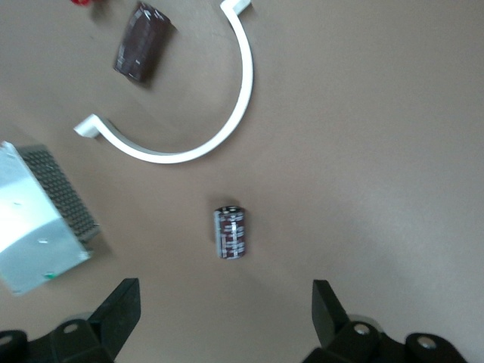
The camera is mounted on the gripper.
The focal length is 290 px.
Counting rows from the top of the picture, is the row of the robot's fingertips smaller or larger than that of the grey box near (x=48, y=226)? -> Larger.
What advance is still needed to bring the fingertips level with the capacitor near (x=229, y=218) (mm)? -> 120
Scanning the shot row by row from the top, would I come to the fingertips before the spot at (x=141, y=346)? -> Yes.
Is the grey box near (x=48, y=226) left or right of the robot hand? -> left
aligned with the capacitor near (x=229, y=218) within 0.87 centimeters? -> No.
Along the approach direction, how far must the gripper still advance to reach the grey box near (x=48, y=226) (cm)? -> 11.8
